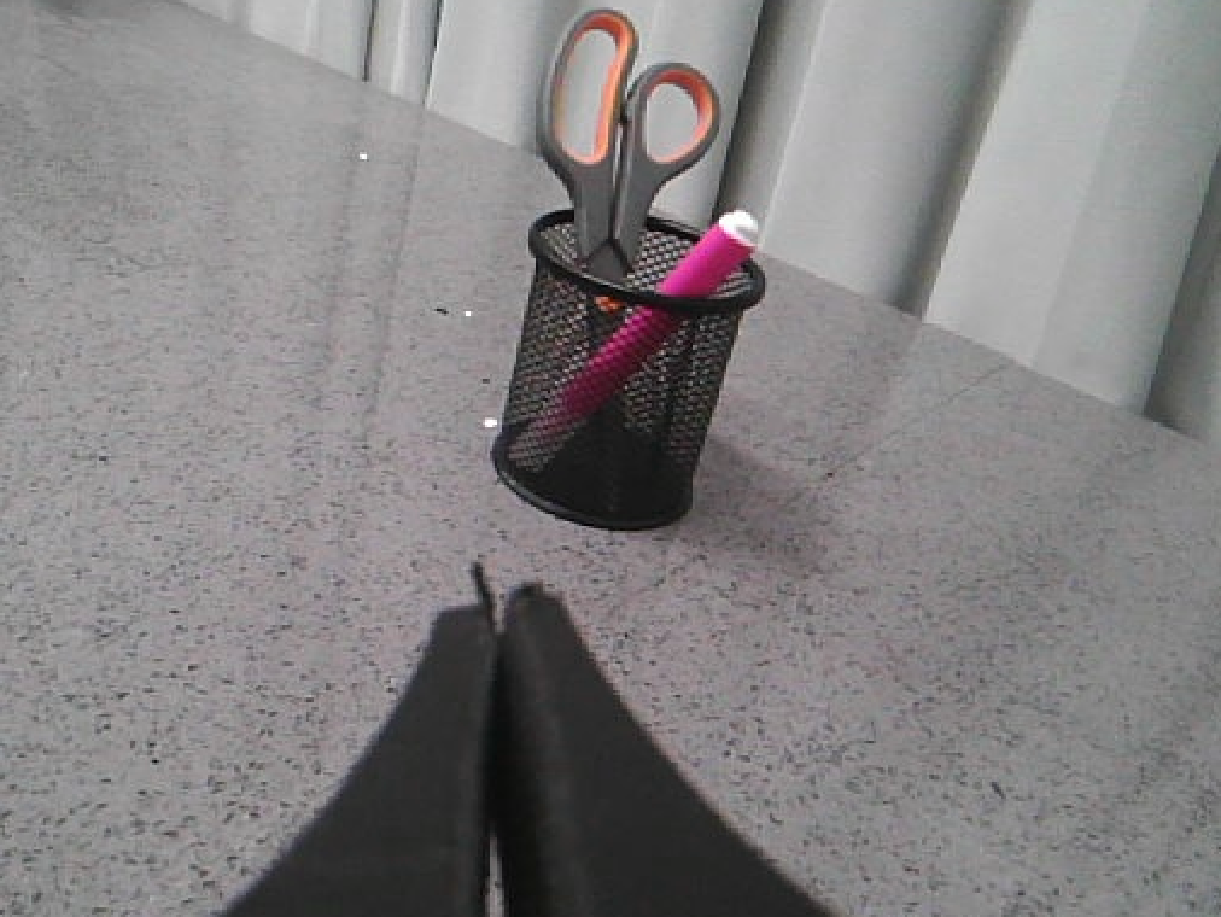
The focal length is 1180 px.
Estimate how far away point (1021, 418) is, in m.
0.61
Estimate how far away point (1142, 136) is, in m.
0.61
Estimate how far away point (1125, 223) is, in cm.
62.8
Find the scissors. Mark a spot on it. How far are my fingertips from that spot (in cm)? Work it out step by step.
Where the fingertips would meet: pixel (512, 688), depth ≈ 11.7 cm
Scissors: pixel (611, 182), depth ≈ 46.0 cm
Ahead = object depth - fingertip depth = 46.0 - 11.7 = 34.3 cm
Right of the fingertips ≈ 4.0 cm
Down from the fingertips ≈ -10.4 cm
Distance = √(ahead² + right² + down²) = √(34.3² + 4.0² + (-10.4)²) = 36.1 cm
